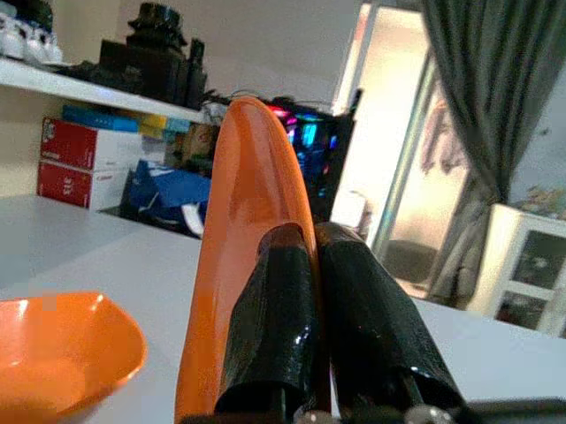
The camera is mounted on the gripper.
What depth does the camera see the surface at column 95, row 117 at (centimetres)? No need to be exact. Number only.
90
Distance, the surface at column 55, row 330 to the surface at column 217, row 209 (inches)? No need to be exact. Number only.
12
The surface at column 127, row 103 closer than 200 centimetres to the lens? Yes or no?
Yes
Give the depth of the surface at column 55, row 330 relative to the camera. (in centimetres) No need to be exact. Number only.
38
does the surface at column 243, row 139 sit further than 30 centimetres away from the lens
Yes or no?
No
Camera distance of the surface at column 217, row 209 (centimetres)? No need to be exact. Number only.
20
